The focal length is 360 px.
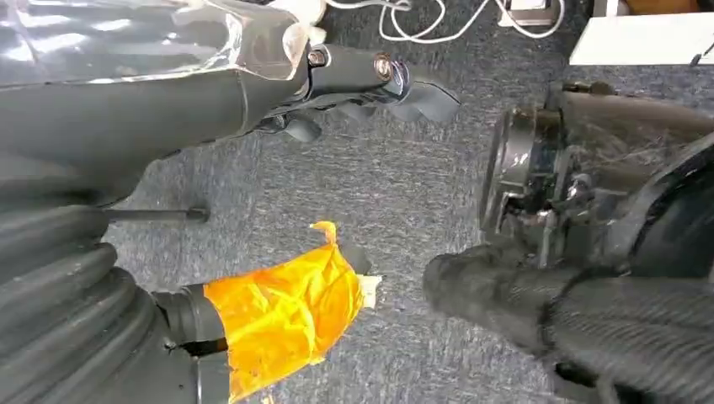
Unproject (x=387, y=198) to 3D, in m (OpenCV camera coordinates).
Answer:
(0.060, -0.013, 0.862)

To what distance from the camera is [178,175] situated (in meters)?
1.031

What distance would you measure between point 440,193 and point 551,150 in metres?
0.577

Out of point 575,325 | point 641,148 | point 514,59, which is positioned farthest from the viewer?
point 514,59

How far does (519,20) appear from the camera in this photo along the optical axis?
80.1 centimetres

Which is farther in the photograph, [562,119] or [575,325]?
[562,119]

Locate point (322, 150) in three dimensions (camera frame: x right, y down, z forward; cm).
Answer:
(-10.3, -13.5, 91.6)

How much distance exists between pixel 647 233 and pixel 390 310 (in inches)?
30.76

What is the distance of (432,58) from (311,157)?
0.380 metres

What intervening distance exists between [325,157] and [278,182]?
5.65 inches

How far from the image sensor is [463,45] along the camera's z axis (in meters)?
0.835

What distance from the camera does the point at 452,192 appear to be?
821mm

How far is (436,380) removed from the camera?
2.615 feet

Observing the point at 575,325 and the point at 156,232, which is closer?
the point at 575,325

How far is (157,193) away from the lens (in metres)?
1.049

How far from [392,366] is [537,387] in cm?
30.6

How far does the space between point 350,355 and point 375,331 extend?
85 mm

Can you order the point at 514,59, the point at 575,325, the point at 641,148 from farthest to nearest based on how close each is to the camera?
1. the point at 514,59
2. the point at 641,148
3. the point at 575,325

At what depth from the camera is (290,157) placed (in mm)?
938

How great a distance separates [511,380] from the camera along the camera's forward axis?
0.756 m

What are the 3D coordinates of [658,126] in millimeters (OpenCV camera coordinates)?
(195, -51, 234)

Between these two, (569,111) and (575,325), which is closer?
(575,325)

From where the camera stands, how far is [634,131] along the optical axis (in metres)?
0.232
